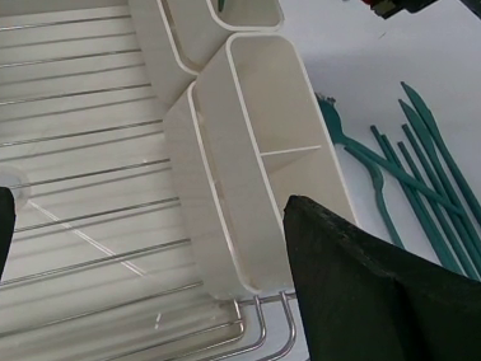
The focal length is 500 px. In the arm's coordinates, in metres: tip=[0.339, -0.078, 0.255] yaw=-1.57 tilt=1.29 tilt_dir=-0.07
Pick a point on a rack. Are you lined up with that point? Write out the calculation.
Rack: at (106, 313)
Going straight down, the gripper lands at: (85, 289)
Error right in the picture ≈ 0.015 m
Error up in the picture ≈ -0.015 m
Picture right, in the arm's axes = (cos(yaw), sin(yaw)) = (cos(-1.57), sin(-1.57)) = (0.001, -1.000)
Picture up, in the arm's axes = (-sin(yaw), cos(yaw)) = (1.000, 0.001)
Move = error right · picture right + error up · picture up = 0.015 · (0.001, -1.000) + (-0.015) · (1.000, 0.001) = (-0.015, -0.015) m
New position = tip + move = (0.339, -0.078) + (-0.015, -0.015) = (0.324, -0.093) m
Distance to move = √((-0.015)² + (-0.015)²) = 0.021 m
Lined up (within 0.02 m)? 0.021 ≥ 0.02, so no
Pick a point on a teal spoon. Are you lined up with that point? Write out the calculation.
Teal spoon: at (434, 196)
Going straight down, the gripper lands at: (85, 289)
Error right in the picture ≈ 0.316 m
Error up in the picture ≈ 0.097 m
Picture right, in the arm's axes = (cos(yaw), sin(yaw)) = (cos(-1.57), sin(-1.57)) = (0.001, -1.000)
Picture up, in the arm's axes = (-sin(yaw), cos(yaw)) = (1.000, 0.001)
Move = error right · picture right + error up · picture up = 0.316 · (0.001, -1.000) + 0.097 · (1.000, 0.001) = (0.097, -0.316) m
New position = tip + move = (0.339, -0.078) + (0.097, -0.316) = (0.436, -0.394) m
Distance to move = √(0.097² + (-0.316)²) = 0.331 m
Lined up (within 0.02 m)? 0.331 ≥ 0.02, so no
